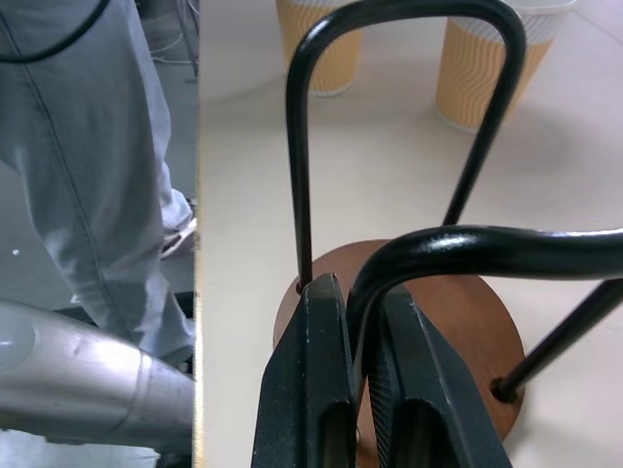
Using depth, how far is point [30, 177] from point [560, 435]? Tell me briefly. The 3D distance between point [30, 177] and point [560, 435] comes to 23.1 in.
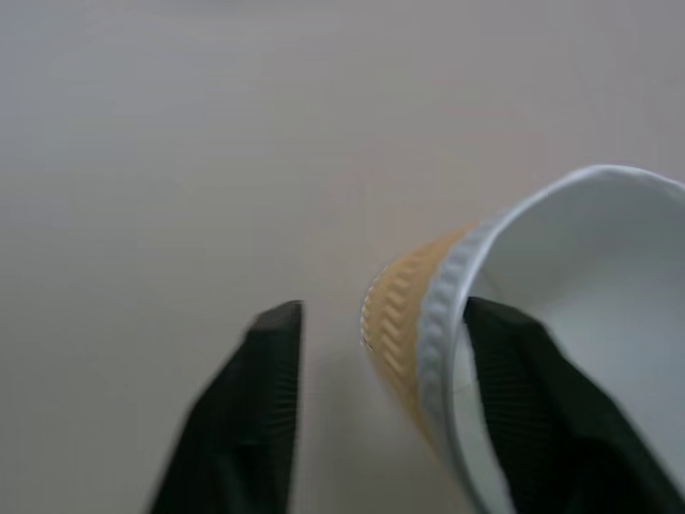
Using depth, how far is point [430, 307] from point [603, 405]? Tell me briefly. The 3D distance between point [430, 307] and point [603, 405] comes to 1.3 in.
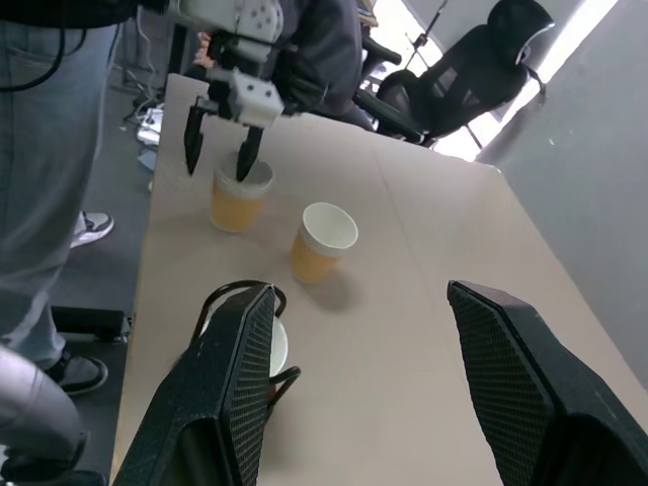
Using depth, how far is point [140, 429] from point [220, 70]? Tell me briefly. The 3D distance between point [140, 429] and point [220, 70] comes to 15.7 in.
